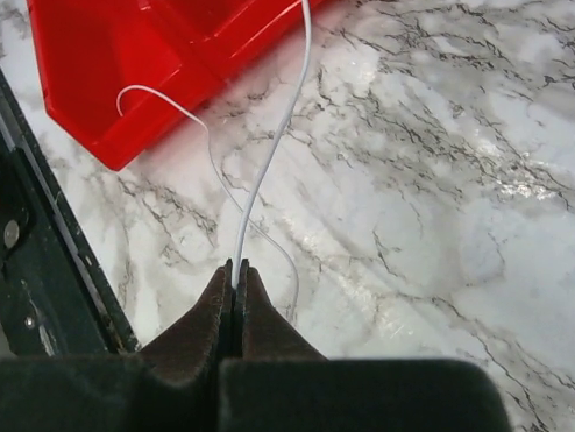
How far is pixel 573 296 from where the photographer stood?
0.696ft

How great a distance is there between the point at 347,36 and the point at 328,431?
0.292 metres

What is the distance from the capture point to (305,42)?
299 mm

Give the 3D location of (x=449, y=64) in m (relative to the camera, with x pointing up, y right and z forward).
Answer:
(0.083, 0.089, 0.255)

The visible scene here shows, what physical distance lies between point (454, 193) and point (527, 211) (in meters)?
0.035

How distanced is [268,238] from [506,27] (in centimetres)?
18.0

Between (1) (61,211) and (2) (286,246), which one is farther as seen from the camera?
(1) (61,211)

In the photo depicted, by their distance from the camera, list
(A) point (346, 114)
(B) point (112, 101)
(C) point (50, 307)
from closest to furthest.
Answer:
(A) point (346, 114)
(B) point (112, 101)
(C) point (50, 307)

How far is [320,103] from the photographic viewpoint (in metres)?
0.295

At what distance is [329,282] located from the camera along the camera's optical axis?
0.276 m

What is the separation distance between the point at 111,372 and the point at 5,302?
20.74 inches

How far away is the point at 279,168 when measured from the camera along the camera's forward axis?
1.002ft

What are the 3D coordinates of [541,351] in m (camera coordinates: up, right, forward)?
(-0.062, 0.117, 0.216)

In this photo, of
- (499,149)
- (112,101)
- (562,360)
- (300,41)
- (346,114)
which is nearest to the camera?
(562,360)

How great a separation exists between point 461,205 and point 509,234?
0.027 metres

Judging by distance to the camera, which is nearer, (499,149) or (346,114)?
(499,149)

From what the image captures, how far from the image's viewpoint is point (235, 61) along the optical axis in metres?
0.299

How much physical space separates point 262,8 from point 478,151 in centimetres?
15.5

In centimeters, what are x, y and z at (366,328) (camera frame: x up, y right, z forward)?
(-6.4, 4.4, 26.1)

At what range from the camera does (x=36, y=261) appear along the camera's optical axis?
0.450 meters

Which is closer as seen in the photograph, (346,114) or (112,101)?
(346,114)

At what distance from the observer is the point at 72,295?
412 mm

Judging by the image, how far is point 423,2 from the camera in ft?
0.878
